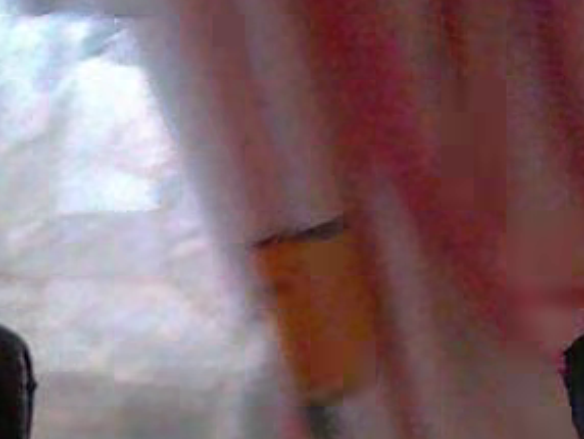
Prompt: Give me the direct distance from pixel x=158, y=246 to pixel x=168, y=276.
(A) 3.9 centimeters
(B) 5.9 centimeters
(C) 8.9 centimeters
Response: B

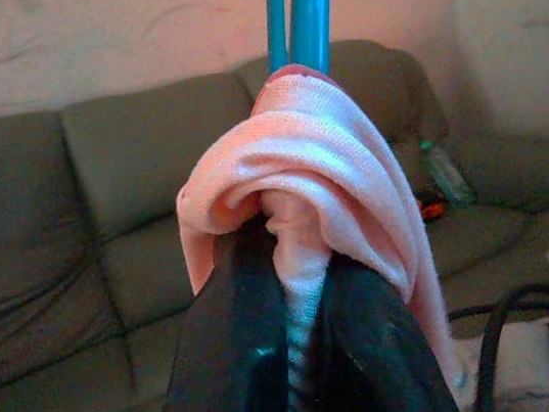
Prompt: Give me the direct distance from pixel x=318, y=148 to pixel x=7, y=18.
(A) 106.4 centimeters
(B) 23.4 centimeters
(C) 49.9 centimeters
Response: A

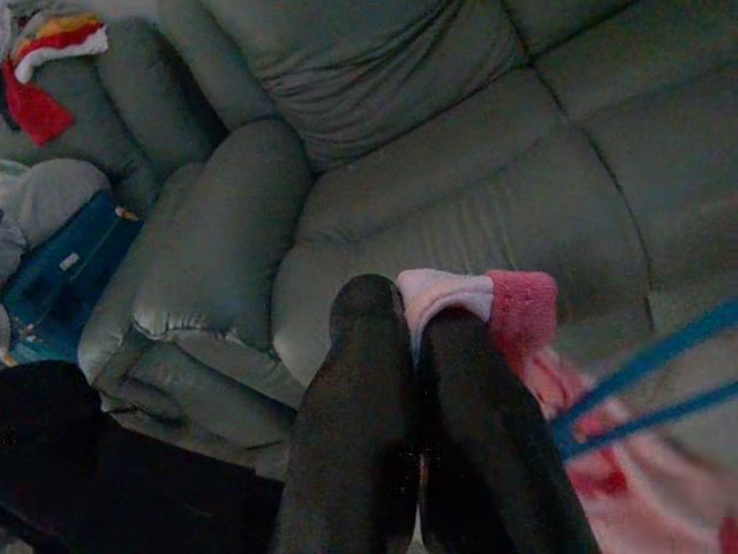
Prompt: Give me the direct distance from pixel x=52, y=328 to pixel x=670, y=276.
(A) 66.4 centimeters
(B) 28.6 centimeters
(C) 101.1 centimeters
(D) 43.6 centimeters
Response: C

